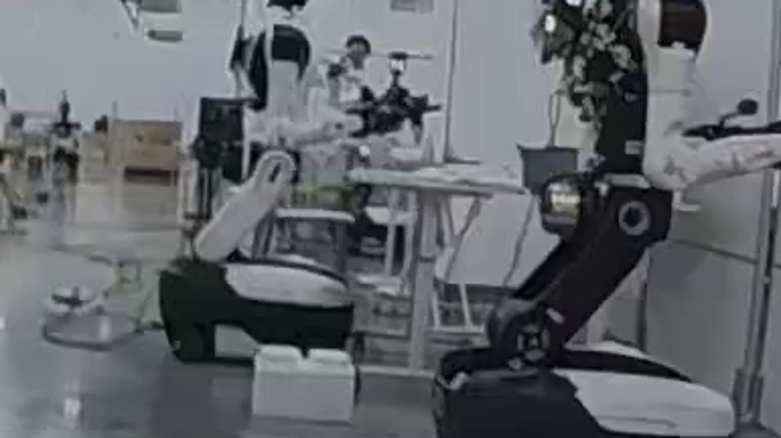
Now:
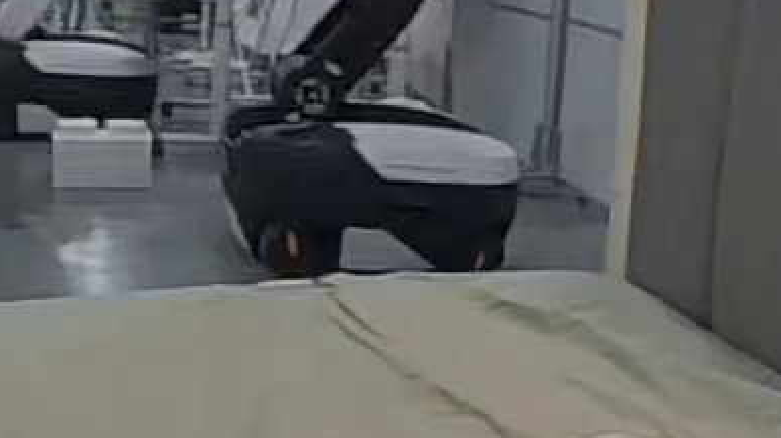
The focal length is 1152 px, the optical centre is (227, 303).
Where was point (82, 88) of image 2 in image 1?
[280, 314]
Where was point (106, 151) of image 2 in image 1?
[309, 382]
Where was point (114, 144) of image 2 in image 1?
[317, 376]
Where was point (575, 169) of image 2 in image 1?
[775, 415]
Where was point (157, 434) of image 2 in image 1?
out of view
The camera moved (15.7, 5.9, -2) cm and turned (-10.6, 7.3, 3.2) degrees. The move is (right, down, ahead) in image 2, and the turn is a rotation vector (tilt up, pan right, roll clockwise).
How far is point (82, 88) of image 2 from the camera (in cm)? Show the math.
Same point in image 1: (280, 314)
Lens distortion: small
Corrected for the turn = (280, 314) rotated by (10.6, -7.3, -3.2) degrees = (127, 99)
Shift in x = 127 − 82 = 45 px
Pixels from centre = 127 − 227 = -100 px
Depth = (focal length × move right − pixels from centre × move ahead) / shift = (1152 × 15.7 − (-100) × (-2)) / 45 = (18086.4 − 200) / 45 = 17886.4 / 45 = 397.5 cm
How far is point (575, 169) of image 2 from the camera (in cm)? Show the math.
Same point in image 1: (775, 415)
Lens distortion: too large to triangulate
Estimated depth ≈ 340.8 cm
